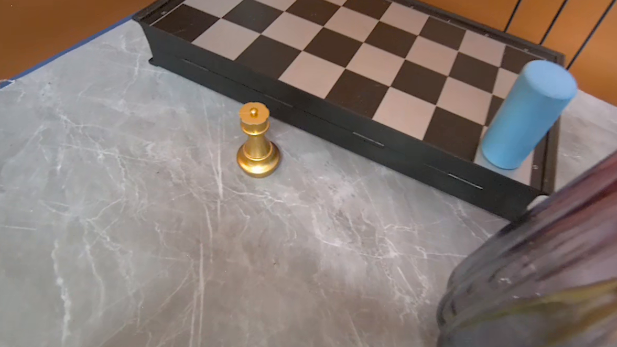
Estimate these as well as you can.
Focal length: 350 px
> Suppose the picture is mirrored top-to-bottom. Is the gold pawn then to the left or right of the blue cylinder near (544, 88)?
Left
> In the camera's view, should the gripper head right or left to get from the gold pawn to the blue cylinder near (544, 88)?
Right
